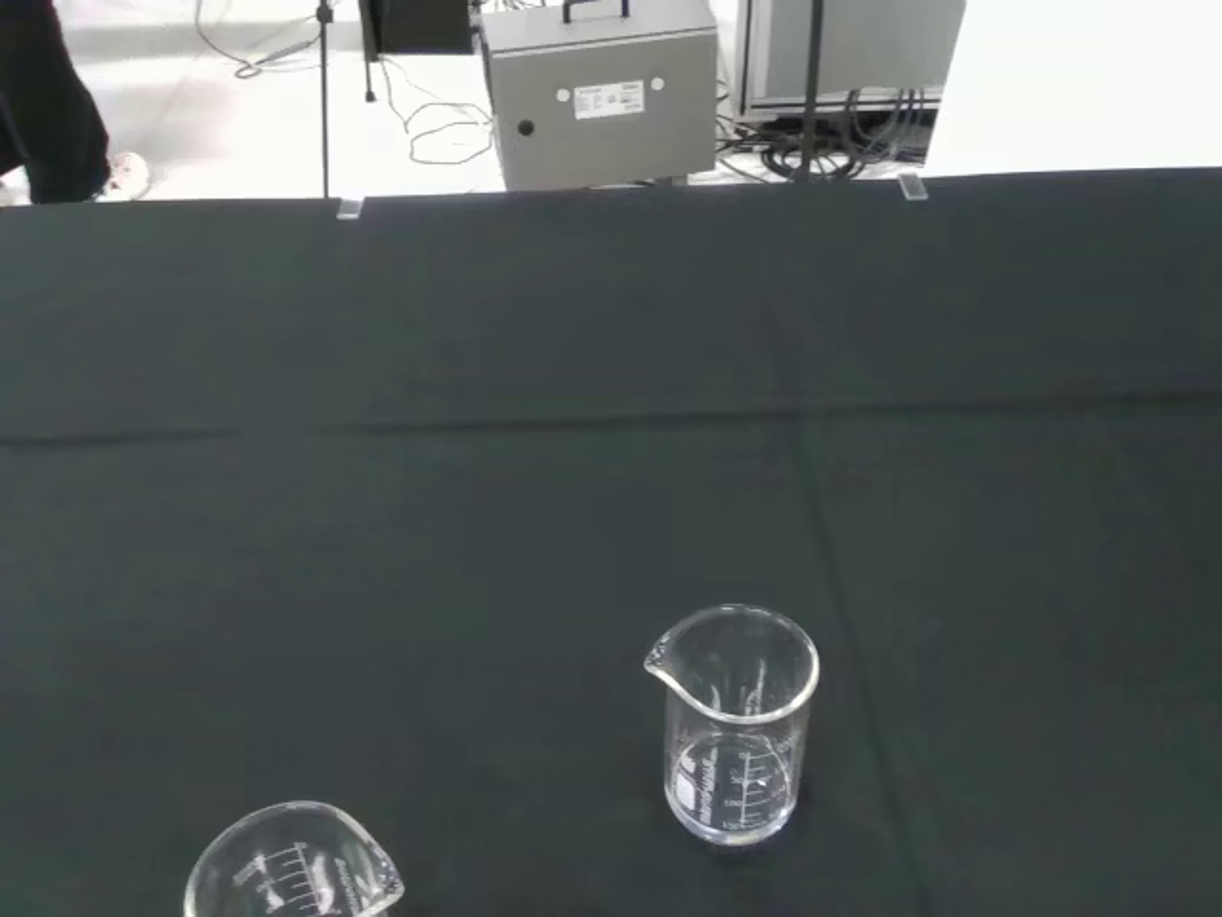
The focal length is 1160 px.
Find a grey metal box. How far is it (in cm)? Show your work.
Pixel: (604, 100)
Edges: (493, 104), (715, 81)
Size in the image = √((715 - 493)² + (104 - 81)²) = 223 px
Physical size ≈ 39.4 cm
Distance from the camera = focal length · physical size / size in the image = 1160 · 39.4 / 223 = 205.0 cm
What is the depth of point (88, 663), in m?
0.64
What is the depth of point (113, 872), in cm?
54.0
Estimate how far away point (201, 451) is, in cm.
77.2
